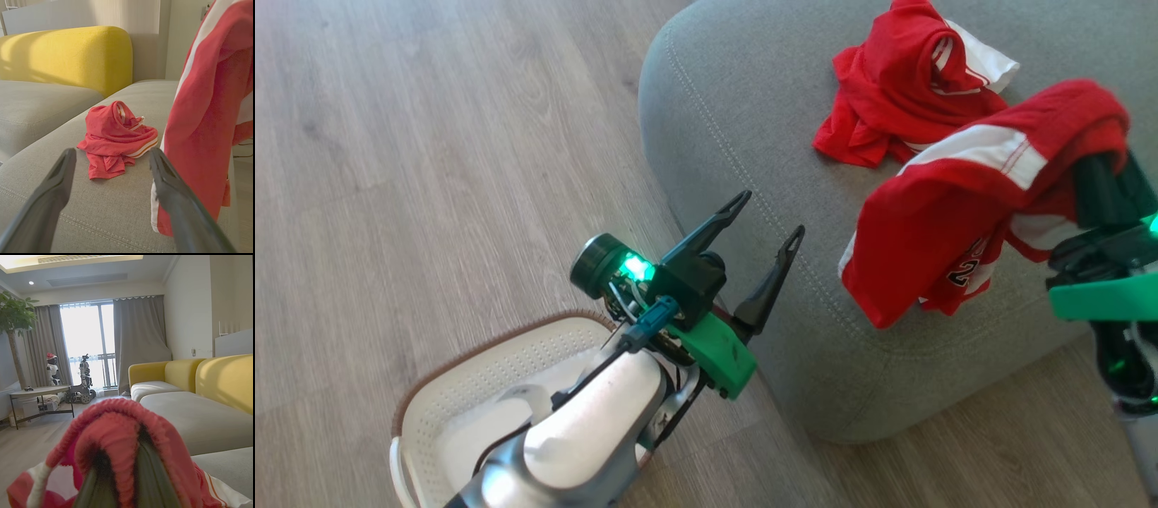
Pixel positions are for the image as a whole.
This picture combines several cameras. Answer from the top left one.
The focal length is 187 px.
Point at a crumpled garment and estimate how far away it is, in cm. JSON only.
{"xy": [111, 132], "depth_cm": 38.0}
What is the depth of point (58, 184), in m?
0.085
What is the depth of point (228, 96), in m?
0.148
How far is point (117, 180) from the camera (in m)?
0.367
